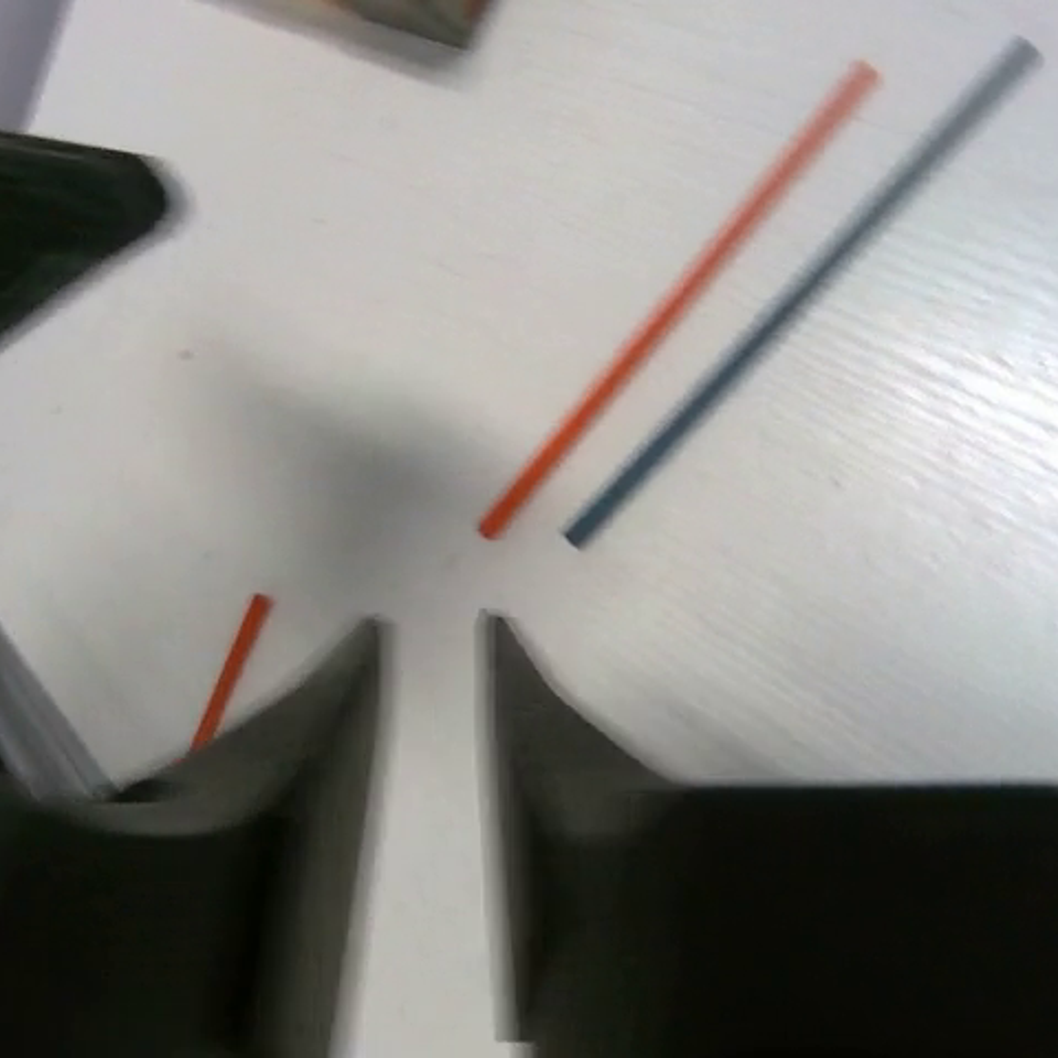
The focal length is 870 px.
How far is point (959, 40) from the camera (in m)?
0.238
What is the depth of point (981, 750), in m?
0.221
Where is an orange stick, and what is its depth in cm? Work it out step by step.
Position in the image: (807, 144)
Opposite edges: (486, 537), (872, 66)
Apparent size = sqrt((872 - 486)**2 + (537 - 66)**2) = 609 px
Real size ~ 18.8 cm
Distance = focal length * real size / apparent size = 870 * 18.8 / 609 = 26.9 cm
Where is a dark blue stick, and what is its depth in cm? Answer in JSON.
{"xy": [984, 98], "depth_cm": 23.3}
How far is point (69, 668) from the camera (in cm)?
46.8
